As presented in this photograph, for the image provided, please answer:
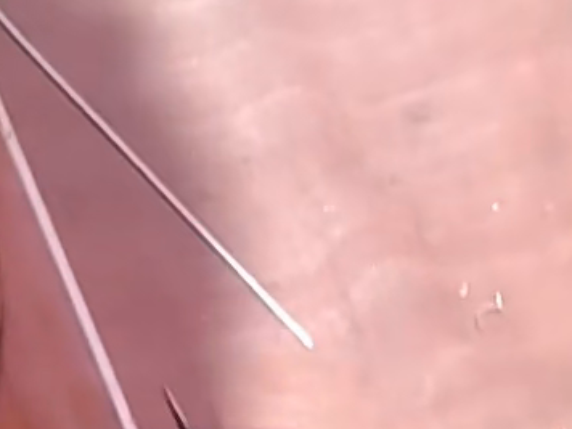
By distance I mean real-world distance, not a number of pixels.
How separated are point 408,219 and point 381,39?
3.17 inches

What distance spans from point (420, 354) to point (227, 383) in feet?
0.291

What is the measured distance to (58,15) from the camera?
384 mm

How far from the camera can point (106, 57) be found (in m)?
0.388

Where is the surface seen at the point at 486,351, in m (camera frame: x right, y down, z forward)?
(0.089, 0.062, 0.424)

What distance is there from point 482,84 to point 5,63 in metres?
0.210

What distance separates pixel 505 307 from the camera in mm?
425

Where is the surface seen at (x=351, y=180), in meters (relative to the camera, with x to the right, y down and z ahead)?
(0.028, -0.015, 0.412)

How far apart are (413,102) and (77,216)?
15.7cm

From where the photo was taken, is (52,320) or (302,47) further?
(302,47)

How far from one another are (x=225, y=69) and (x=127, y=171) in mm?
62

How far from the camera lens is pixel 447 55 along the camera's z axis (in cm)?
41.7

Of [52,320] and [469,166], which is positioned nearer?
[52,320]

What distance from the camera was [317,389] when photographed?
1.348 feet

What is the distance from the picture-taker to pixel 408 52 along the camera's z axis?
414 mm

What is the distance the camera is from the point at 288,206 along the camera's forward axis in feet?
1.329

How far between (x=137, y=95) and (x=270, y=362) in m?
0.132

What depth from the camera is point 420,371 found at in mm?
420

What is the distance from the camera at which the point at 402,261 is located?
0.417 metres

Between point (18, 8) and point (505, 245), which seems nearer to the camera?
point (18, 8)

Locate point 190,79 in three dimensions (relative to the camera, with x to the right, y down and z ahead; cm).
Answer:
(-4.2, -5.9, 39.7)
